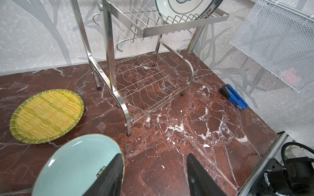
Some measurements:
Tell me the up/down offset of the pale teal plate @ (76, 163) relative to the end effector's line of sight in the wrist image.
197 mm down
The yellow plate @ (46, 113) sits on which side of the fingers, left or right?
Left
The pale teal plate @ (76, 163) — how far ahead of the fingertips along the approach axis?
About 136 mm
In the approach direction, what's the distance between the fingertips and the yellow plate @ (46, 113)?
About 238 mm
